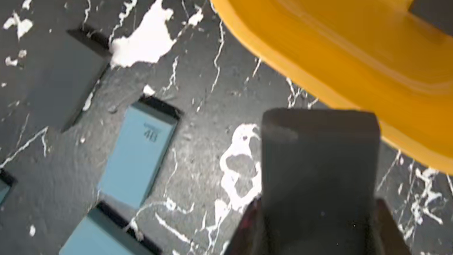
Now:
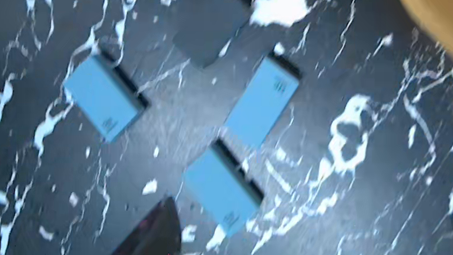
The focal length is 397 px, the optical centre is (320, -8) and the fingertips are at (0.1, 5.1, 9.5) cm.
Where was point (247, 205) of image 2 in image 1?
out of view
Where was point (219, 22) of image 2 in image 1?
[73, 75]
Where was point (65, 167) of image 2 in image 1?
out of view
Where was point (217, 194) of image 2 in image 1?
out of view
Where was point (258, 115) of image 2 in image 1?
[133, 170]
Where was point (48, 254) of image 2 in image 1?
out of view
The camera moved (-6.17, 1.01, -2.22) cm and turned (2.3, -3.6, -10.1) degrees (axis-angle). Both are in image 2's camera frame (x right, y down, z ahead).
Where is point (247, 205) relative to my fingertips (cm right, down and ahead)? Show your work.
Match in image 1: out of view, so can't triangulate
Depth by eye ≈ 22.6 cm
Right of the camera ≈ -4.1 cm
Down from the camera ≈ 11.3 cm
Offset = (right, down, depth) - fingertips = (-4.1, 11.3, 22.6) - (0.1, 5.1, 9.5) = (-4.2, 6.2, 13.1) cm
Would the fingertips close on that exact spot? no
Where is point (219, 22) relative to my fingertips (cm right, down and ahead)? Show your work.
Match in image 1: (73, 75)
Lens distortion: small
With the camera's turn undone = (73, 75) rotated by (-2.3, 3.6, 10.1) degrees = (93, 47)
Disparity in x = 93 - 219 = -126 px
Pixels from centre = 93 - 320 = -227 px
Depth = (focal length × move right - pixels from centre × move ahead) / disparity = (397 × (-6.17) - (-227) × (-2.22)) / (-126) = (-2449.49 - 503.94) / (-126) = -2953.43 / (-126) = 23.4 cm
Right of the camera ≈ -6.0 cm
Down from the camera ≈ 1.6 cm
Offset = (right, down, depth) - fingertips = (-6.0, 1.6, 23.4) - (0.1, 5.1, 9.5) = (-6.1, -3.5, 13.9) cm
Would the fingertips close on that exact spot? no
